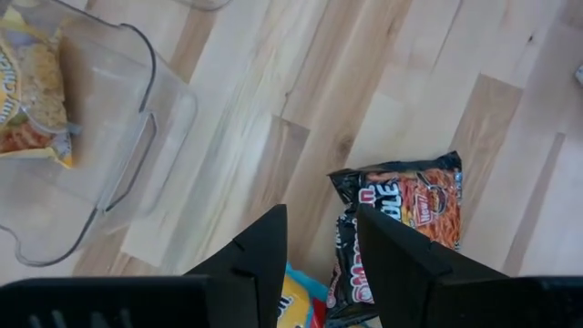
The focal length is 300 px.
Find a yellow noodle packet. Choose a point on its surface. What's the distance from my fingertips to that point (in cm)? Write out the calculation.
Where the fingertips would meet: pixel (321, 218), depth: about 11.0 cm
Yellow noodle packet: pixel (35, 138), depth: about 25.6 cm
Forward = object depth - fingertip depth = 25.6 - 11.0 = 14.6 cm
Right of the fingertips: about -23.8 cm
Down from the fingertips: about -4.5 cm
Total distance = sqrt(forward^2 + right^2 + down^2) = sqrt(14.6^2 + (-23.8)^2 + (-4.5)^2) = 28.3 cm
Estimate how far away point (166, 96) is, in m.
0.295
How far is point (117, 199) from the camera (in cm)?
29.2
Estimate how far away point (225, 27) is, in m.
0.296
